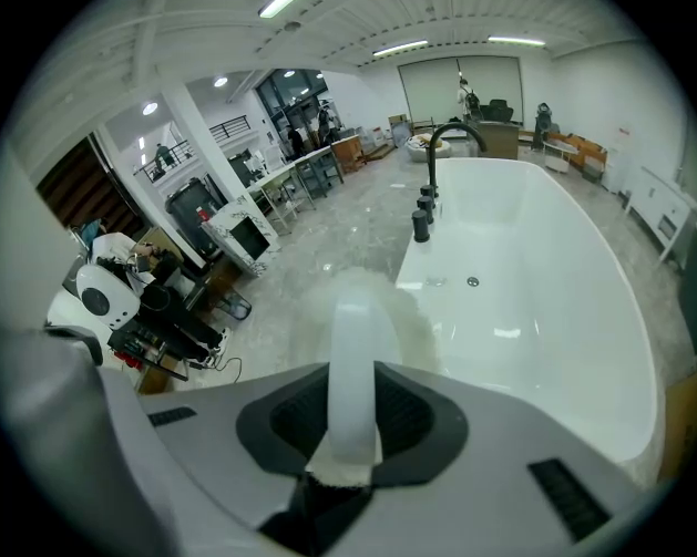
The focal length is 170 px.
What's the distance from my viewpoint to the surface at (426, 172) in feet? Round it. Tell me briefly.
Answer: Looks like 7 feet.
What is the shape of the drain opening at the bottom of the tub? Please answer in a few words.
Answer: Round
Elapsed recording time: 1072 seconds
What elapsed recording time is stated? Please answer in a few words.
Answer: 1072 seconds
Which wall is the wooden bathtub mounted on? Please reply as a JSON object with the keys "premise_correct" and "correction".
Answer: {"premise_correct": false, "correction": "The bathtub is not wooden or mounted on a wall; it is a glossy white tub standing on the floor."}
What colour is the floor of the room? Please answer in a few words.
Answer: Grey
